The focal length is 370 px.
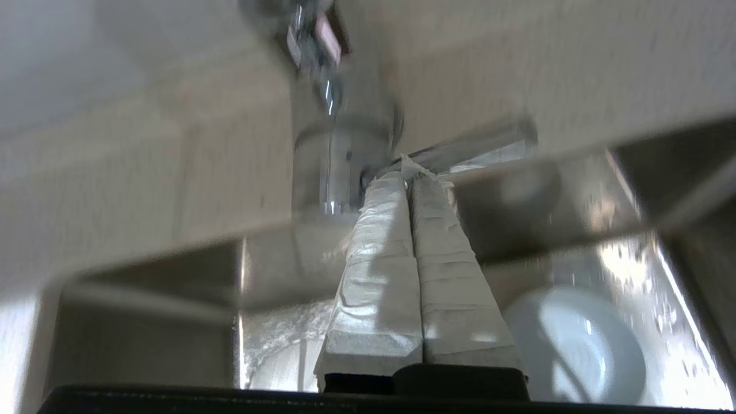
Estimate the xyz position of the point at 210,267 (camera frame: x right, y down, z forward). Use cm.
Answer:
(-11.4, 4.3, 26.4)

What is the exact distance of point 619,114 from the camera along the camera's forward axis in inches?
7.43

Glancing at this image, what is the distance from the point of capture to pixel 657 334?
34.3 cm

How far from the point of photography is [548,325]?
37.4cm

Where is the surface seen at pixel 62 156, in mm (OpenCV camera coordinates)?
(-216, -37, 257)

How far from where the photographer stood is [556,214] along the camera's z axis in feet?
0.907

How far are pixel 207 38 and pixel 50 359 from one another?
247mm

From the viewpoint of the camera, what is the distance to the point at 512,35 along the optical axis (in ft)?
0.718

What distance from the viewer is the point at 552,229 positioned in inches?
12.32

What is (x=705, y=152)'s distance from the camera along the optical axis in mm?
216

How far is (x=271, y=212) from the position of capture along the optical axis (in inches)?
8.37

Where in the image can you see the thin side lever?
(478,146)

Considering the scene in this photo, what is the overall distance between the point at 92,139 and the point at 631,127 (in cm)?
33.2

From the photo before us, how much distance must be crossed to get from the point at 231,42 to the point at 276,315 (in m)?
0.312

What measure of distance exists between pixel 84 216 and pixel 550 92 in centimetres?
29.8

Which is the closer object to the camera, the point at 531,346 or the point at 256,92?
the point at 256,92

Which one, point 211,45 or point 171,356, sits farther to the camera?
point 171,356

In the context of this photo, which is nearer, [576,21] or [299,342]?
[576,21]
